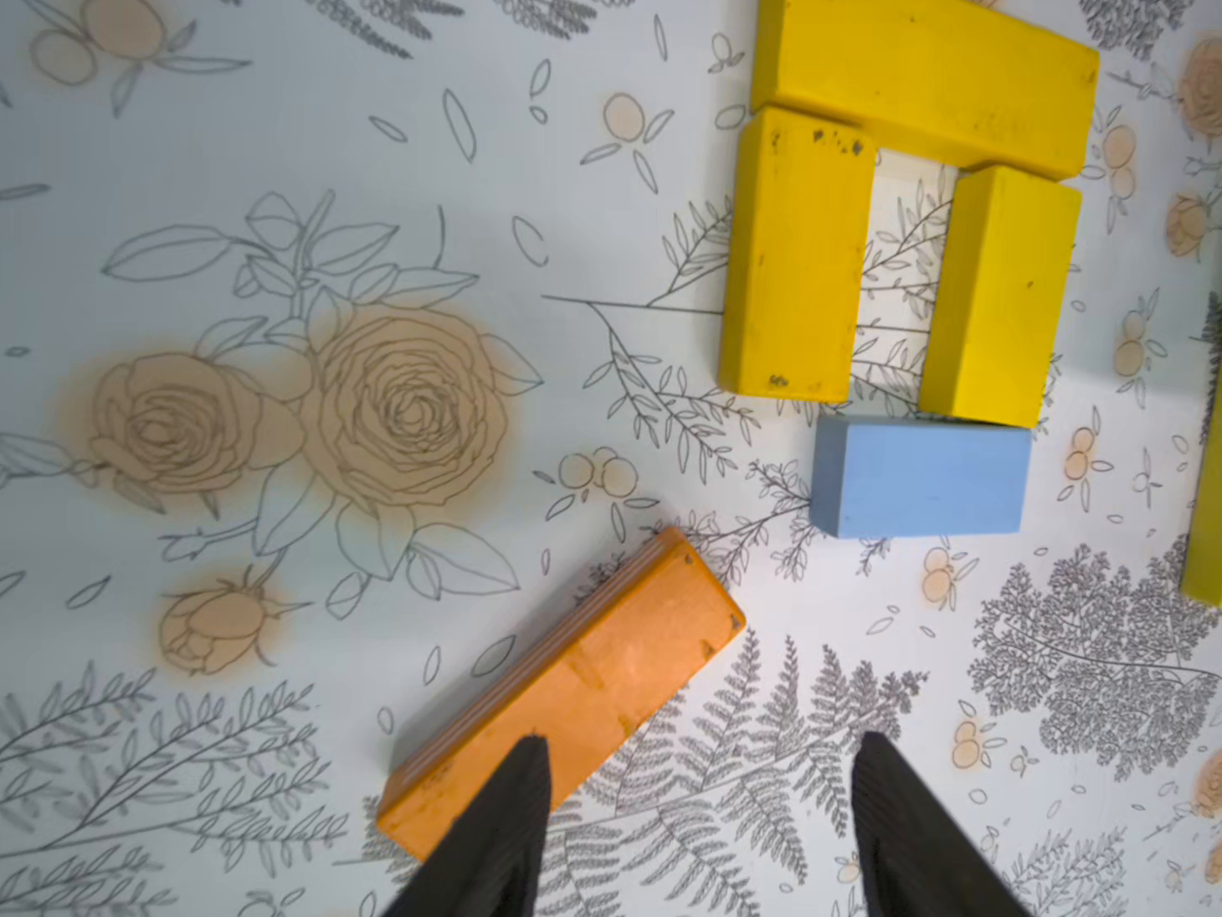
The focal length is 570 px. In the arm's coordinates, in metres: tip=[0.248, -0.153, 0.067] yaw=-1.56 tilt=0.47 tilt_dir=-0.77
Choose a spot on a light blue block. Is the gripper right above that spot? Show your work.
Light blue block: pixel (921, 479)
Spot straight below the gripper: (636, 649)
Offset right in the image ≈ 0.076 m
Offset up in the image ≈ 0.033 m
Image right, in the arm's axes = (cos(yaw), sin(yaw)) = (cos(-1.56), sin(-1.56)) = (0.011, -1.000)
Image up, in the arm's axes = (-sin(yaw), cos(yaw)) = (1.000, 0.011)
Move = offset right × image right + offset up × image up = 0.076 × (0.011, -1.000) + 0.033 × (1.000, 0.011) = (0.034, -0.076) m
Target = tip + move = (0.248, -0.153) + (0.034, -0.076) = (0.282, -0.229) m
Distance to move = √(0.034² + (-0.076)²) = 0.083 m
Lined up (within 0.02 m)? 0.083 ≥ 0.02, so no
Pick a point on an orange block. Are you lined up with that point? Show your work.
Orange block: pixel (577, 681)
Spot straight below the gripper: (636, 649)
Offset right in the image ≈ -0.014 m
Offset up in the image ≈ -0.005 m
Image right, in the arm's axes = (cos(yaw), sin(yaw)) = (cos(-1.56), sin(-1.56)) = (0.011, -1.000)
Image up, in the arm's axes = (-sin(yaw), cos(yaw)) = (1.000, 0.011)
Move = offset right × image right + offset up × image up = -0.014 × (0.011, -1.000) + (-0.005) × (1.000, 0.011) = (-0.005, 0.014) m
Target = tip + move = (0.248, -0.153) + (-0.005, 0.014) = (0.243, -0.139) m
Distance to move = √((-0.005)² + 0.014²) = 0.015 m
Lined up (within 0.02 m)? 0.015 < 0.02, so yes
